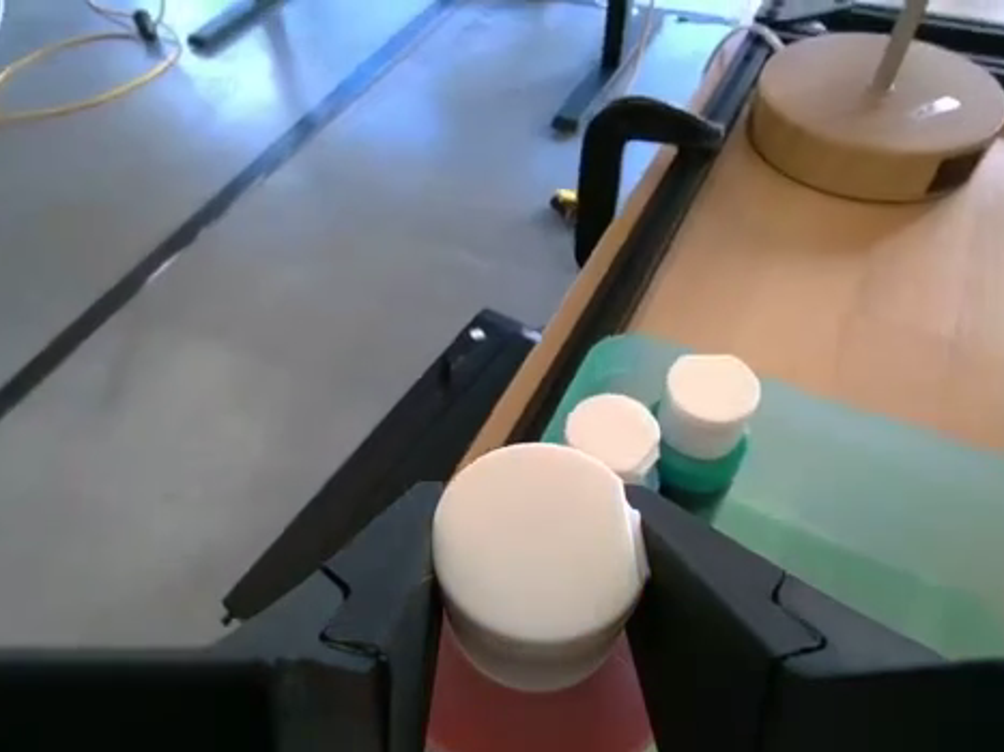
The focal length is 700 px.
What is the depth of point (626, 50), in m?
2.197
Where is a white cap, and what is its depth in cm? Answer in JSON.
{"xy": [710, 398], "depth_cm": 20.4}
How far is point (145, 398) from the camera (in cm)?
143.3
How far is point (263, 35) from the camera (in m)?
2.407
